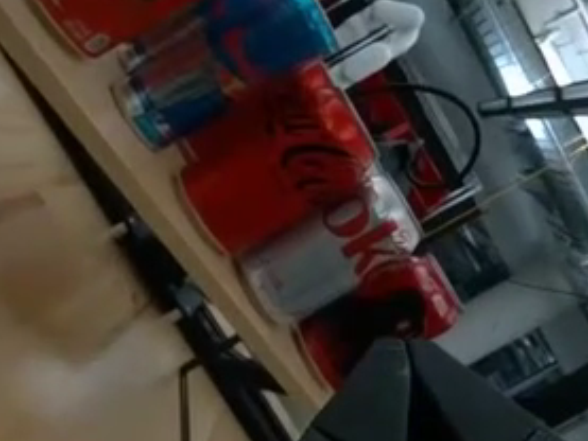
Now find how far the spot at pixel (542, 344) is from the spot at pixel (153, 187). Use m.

~3.274 metres

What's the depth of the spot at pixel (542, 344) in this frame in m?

~3.331 metres

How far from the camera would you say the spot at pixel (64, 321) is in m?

~0.540 metres

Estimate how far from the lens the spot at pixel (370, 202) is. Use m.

~0.456 metres

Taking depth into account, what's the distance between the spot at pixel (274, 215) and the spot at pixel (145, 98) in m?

~0.107 metres

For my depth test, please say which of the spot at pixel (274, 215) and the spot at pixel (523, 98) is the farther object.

the spot at pixel (523, 98)

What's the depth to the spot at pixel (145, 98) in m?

~0.429 metres

